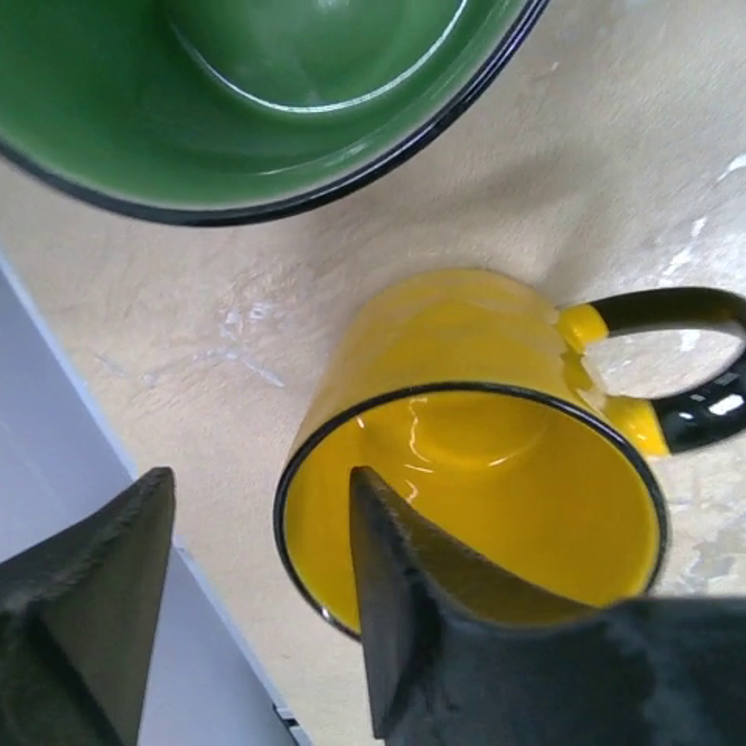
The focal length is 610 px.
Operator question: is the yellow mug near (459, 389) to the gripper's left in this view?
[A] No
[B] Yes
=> A
